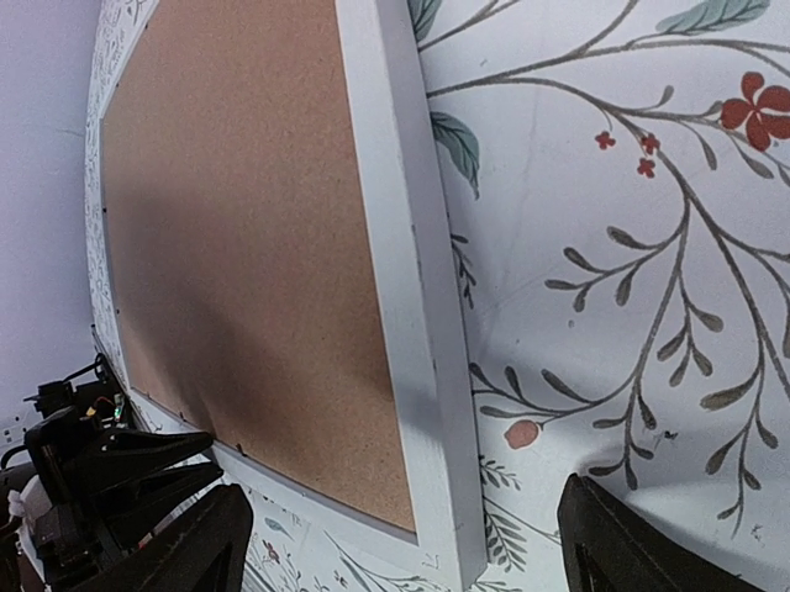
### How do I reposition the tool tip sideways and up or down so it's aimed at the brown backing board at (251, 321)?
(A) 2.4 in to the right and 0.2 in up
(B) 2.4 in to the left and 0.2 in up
(B)

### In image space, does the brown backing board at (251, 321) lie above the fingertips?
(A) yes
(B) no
(A)

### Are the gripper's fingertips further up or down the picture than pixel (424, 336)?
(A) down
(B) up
(A)

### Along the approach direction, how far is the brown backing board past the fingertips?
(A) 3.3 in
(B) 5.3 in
(A)

